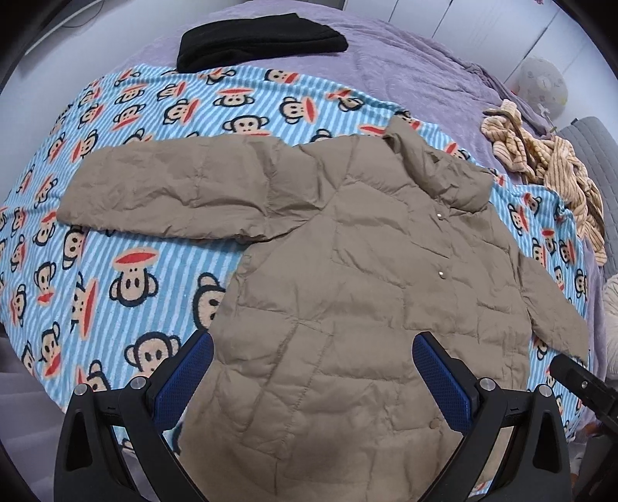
Looking at this photo, what's the depth of pixel 510,329 (cm)?
Approximately 27.8 cm.

Looking at this photo, what's the depth of pixel 145,128 (cm)?
Approximately 28.9 cm.

Looking at this photo, what's the depth of pixel 247,456 (cm)?
Approximately 17.0 cm.

Looking at this photo, what's the depth of pixel 314,290 (cm)?
Approximately 24.2 cm.

Looking at this photo, what's the depth of pixel 209,381 (cm)?
Approximately 19.8 cm.

Looking at this photo, what's the depth of pixel 336,274 (cm)?
Approximately 25.4 cm.

Need depth of pixel 289,312 from the camera. Answer in cm.
Roughly 22.9 cm from the viewpoint.

